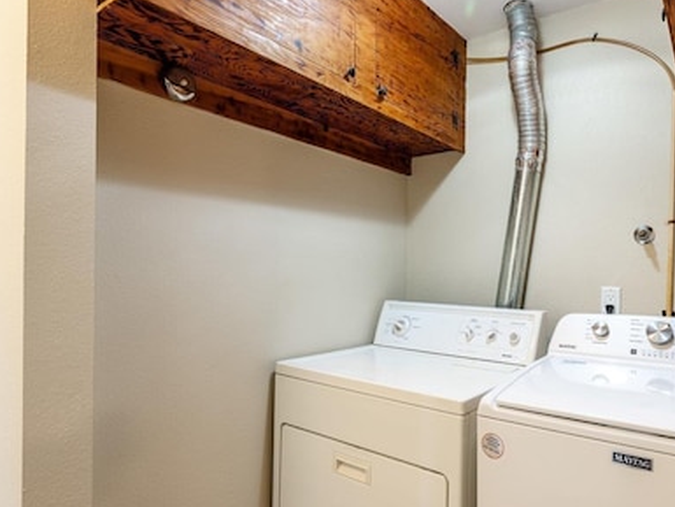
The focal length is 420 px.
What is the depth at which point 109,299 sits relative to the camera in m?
1.31

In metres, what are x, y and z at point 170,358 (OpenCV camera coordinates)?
(-0.49, 0.33, 1.42)

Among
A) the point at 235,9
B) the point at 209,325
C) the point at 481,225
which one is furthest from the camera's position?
the point at 481,225

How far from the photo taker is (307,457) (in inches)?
58.3

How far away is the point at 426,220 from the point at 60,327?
1.65 meters

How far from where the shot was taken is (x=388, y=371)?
148cm

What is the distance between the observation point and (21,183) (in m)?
0.94

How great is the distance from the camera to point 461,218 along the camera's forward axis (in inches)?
81.0

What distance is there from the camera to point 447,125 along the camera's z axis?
193 centimetres

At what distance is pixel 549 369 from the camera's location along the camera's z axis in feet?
4.25

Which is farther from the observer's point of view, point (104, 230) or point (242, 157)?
point (242, 157)

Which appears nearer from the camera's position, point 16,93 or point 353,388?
point 16,93

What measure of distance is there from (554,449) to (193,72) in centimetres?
149

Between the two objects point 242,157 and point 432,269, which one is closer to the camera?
point 242,157

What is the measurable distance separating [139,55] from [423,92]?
102 centimetres

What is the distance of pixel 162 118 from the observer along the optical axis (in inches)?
56.6

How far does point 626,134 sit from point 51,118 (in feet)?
6.03

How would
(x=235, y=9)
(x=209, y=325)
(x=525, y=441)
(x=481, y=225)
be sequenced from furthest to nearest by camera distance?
(x=481, y=225) > (x=209, y=325) > (x=235, y=9) > (x=525, y=441)

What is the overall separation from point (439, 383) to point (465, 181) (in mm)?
1126

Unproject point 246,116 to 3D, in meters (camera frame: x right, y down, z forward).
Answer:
(-0.30, -0.48, 1.63)

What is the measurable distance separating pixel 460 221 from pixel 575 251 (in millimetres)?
580

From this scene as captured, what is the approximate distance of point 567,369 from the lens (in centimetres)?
128

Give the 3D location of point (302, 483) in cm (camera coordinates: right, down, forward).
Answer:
(-10, 80, 149)
